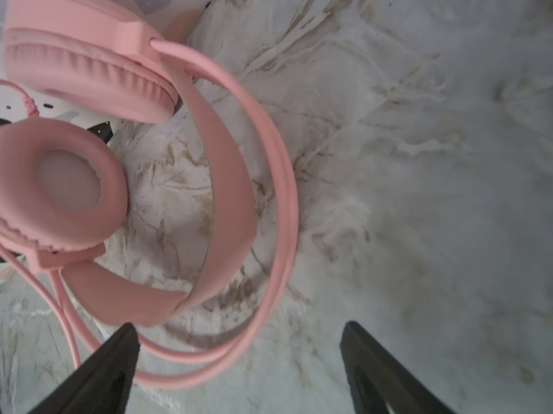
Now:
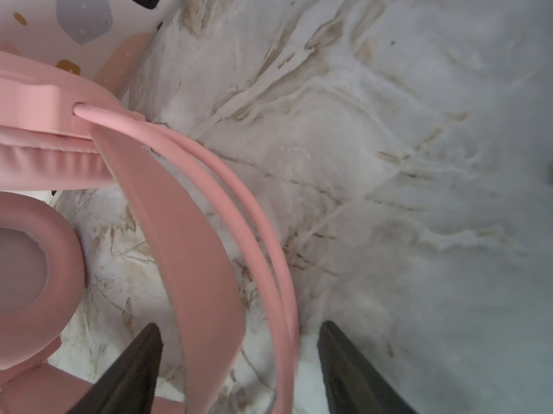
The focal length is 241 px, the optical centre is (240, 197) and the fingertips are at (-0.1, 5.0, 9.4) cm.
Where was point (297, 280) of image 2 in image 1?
[301, 189]
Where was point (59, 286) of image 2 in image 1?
[111, 201]
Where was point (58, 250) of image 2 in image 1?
[111, 177]
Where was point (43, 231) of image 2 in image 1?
[101, 161]
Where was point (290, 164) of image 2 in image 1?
[303, 102]
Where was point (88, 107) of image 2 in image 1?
[159, 41]
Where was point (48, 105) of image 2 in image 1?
[134, 35]
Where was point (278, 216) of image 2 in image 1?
[290, 142]
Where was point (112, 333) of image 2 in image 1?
[145, 249]
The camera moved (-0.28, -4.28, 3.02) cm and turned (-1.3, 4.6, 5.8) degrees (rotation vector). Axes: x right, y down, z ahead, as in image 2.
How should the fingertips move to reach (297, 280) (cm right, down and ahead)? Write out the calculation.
In image 1: (301, 189)
Lens distortion: small
With the camera's turn undone = (301, 189) rotated by (1.3, -4.6, -5.8) degrees = (280, 179)
Disparity in y = 179 - 280 = -101 px
Pixels from centre = 179 - 197 = -18 px
Depth = (focal length × move down - pixels from centre × move ahead) / disparity = (241 × (-4.28) - (-18) × 3.02) / (-101) = (-1031.48 - (-54.36)) / (-101) = -977.12 / (-101) = 9.7 cm
Right of the camera ≈ 2.3 cm
Down from the camera ≈ 3.1 cm
Offset = (right, down, depth) - fingertips = (2.3, 3.1, 9.7) - (-0.1, 5.0, 9.4) = (2.4, -1.9, 0.3) cm
Between the fingers? maybe
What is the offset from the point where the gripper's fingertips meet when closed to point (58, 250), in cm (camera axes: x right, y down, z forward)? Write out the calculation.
In image 1: (111, 177)
Lens distortion: small, but non-square pixels can throw off triangulation
Estimated depth ≈ 16.4 cm
Right of the camera ≈ -12.4 cm
Down from the camera ≈ 3.4 cm
Offset = (right, down, depth) - fingertips = (-12.4, 3.4, 16.4) - (-0.1, 5.0, 9.4) = (-12.3, -1.6, 7.0) cm
Between the fingers? no
